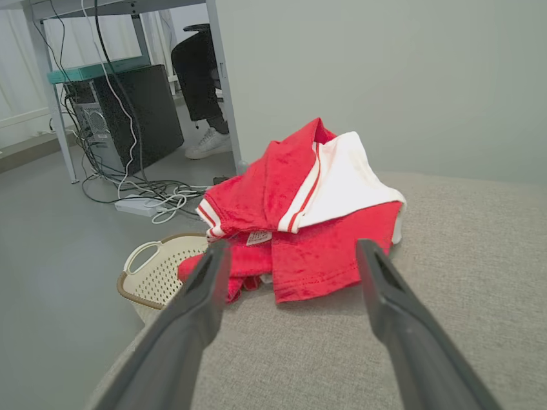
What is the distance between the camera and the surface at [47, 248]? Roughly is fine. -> roughly 118 cm
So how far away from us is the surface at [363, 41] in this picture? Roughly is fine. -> roughly 67 cm
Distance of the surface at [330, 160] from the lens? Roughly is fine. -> roughly 32 cm
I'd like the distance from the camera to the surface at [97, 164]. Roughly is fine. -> roughly 164 cm
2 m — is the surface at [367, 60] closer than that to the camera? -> yes
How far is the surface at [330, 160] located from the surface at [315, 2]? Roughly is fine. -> roughly 52 cm
